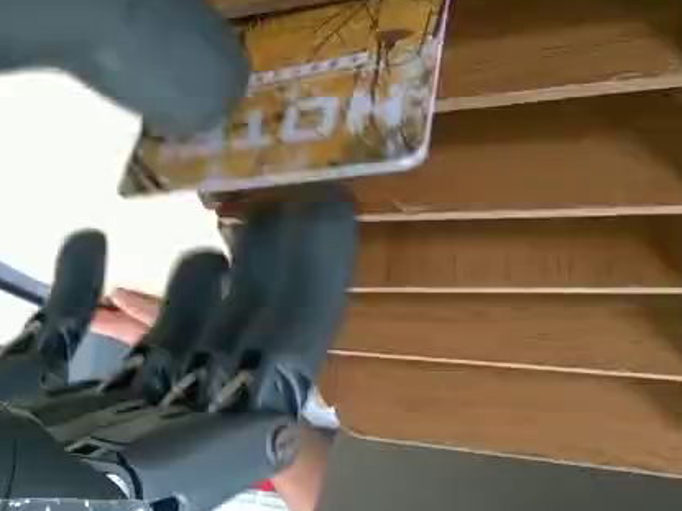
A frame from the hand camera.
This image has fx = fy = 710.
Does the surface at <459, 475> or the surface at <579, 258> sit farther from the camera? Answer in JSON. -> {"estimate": "surface at <459, 475>"}
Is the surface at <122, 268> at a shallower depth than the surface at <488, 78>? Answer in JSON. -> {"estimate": false}
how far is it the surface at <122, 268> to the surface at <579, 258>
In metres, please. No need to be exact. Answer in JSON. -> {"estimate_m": 0.48}
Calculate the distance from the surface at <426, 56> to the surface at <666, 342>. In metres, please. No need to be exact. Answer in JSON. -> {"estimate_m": 0.10}
